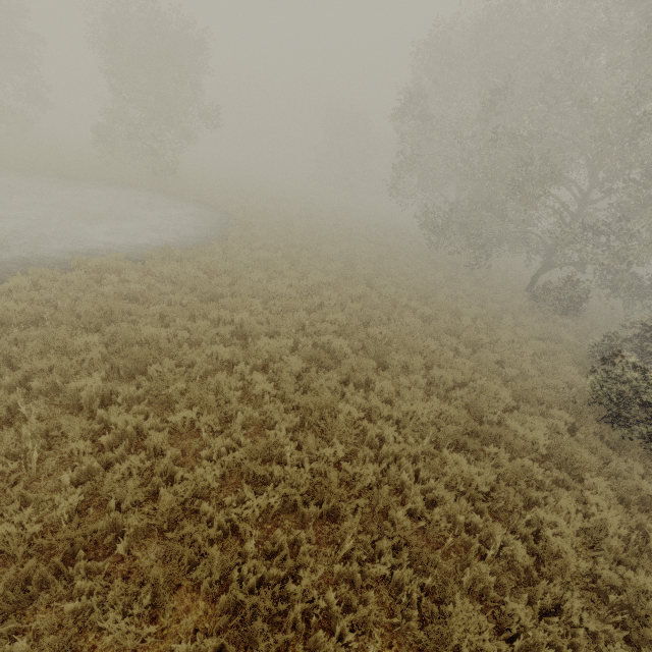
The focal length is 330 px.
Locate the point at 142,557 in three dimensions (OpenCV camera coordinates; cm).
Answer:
(-232, 293, 412)

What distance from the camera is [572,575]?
15.8 feet

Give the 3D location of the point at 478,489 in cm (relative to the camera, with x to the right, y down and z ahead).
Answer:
(276, 296, 591)

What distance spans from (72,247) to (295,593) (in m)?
13.7

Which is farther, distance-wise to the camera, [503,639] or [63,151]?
[63,151]

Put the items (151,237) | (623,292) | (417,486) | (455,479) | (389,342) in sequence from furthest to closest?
1. (623,292)
2. (151,237)
3. (389,342)
4. (455,479)
5. (417,486)

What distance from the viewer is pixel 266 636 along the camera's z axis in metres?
3.45

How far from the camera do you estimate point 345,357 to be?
9.19 m

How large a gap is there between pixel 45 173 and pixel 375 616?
28.9 metres

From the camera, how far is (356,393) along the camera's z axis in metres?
7.86

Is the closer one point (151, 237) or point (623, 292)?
point (151, 237)

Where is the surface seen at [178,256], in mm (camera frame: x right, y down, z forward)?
(-5888, -2791, 13039)

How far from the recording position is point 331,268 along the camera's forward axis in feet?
51.7

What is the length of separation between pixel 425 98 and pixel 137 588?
26.7m

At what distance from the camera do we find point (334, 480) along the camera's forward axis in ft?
16.3

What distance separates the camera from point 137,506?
421 centimetres

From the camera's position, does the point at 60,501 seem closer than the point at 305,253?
Yes

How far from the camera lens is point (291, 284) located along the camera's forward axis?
13.5 m

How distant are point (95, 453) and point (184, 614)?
8.88 ft

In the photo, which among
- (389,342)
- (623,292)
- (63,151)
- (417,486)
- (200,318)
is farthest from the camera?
(63,151)

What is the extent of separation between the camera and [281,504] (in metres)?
4.76
